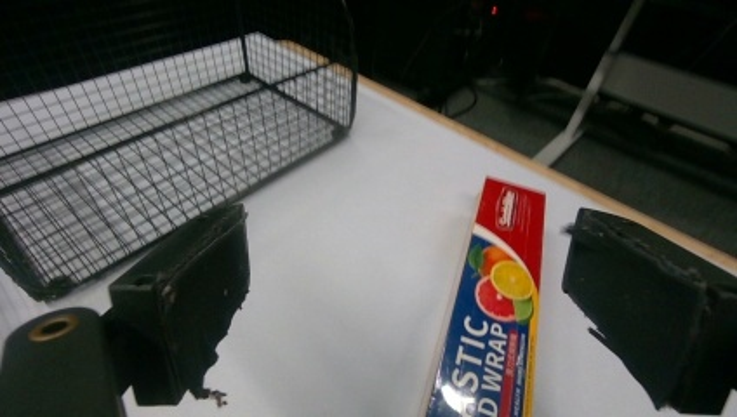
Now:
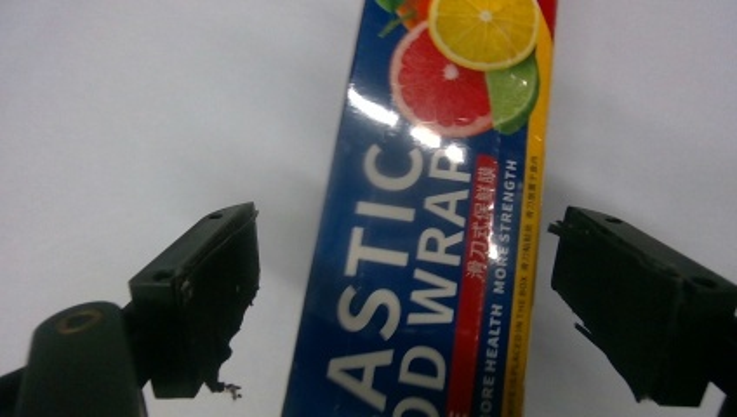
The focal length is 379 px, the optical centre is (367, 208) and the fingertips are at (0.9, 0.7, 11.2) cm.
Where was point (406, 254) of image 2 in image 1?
[481, 360]
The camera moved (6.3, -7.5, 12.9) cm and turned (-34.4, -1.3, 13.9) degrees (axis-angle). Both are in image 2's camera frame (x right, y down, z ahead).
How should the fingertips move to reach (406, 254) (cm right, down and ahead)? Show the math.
In image 1: (481, 360)
Lens distortion: small
Without the rotation = (481, 360) rotated by (34.4, 1.3, -13.9) degrees = (492, 94)
Shift in y = 94 - 254 = -160 px
Pixels from centre = 94 - 208 = -114 px
Depth = (focal length × move down - pixels from centre × move ahead) / shift = (379 × (-7.5) - (-114) × 12.9) / (-160) = (-2842.5 - (-1470.6)) / (-160) = -1371.9 / (-160) = 8.6 cm
Right of the camera = (x - centre x) × depth / focal length = (406 - 367) × 8.6 / 379 = 0.9 cm
Down from the camera = (y - centre y) × depth / focal length = (254 - 208) × 8.6 / 379 = 1.0 cm
Offset = (right, down, depth) - fingertips = (0.9, 1.0, 8.6) - (0.9, 0.7, 11.2) = (0.0, 0.3, -2.6) cm
Is that point where the fingertips would close? maybe
